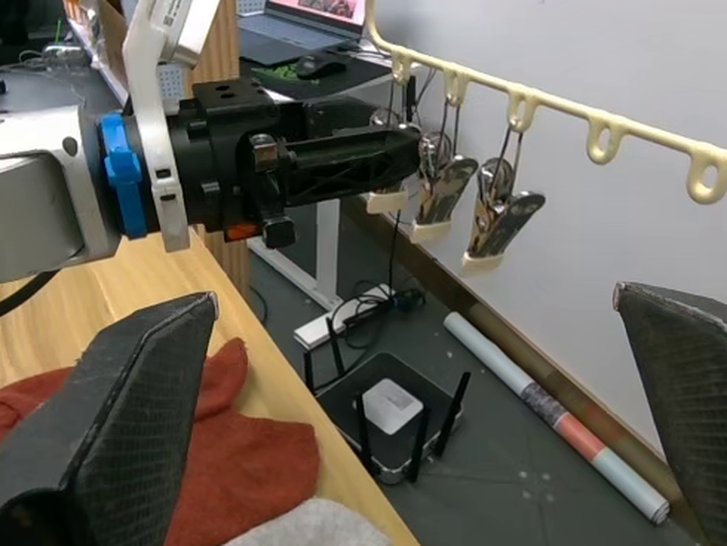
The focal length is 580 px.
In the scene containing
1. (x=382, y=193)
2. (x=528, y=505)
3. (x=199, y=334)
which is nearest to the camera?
(x=199, y=334)

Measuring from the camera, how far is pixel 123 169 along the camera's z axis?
0.696 ft

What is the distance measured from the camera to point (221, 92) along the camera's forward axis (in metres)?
0.237

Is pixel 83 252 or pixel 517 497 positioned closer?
pixel 83 252

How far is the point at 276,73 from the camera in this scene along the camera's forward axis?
3.621 feet

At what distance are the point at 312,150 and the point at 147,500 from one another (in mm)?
182

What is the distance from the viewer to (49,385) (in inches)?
15.75

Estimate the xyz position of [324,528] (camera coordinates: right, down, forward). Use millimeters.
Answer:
(-23, 149, 346)

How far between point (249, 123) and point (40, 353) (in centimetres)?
29.7

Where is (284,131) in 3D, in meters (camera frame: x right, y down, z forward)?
(-0.034, -0.061, 0.247)

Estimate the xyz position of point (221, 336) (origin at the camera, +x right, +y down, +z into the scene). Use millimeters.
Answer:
(-110, 49, 459)

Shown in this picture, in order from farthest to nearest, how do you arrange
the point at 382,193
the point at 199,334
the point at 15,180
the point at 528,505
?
the point at 528,505
the point at 382,193
the point at 15,180
the point at 199,334

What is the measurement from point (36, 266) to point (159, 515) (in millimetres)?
174

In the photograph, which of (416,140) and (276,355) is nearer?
(416,140)

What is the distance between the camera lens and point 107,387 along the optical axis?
0.070m

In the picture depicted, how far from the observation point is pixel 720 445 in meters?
0.077

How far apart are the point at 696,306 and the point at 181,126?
0.638 feet

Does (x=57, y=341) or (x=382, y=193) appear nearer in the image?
(x=382, y=193)

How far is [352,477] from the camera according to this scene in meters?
0.376

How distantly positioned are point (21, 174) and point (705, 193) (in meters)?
0.224

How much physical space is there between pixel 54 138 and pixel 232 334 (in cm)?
27.3

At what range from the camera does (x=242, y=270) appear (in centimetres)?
61.1

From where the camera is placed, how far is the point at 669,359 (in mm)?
92
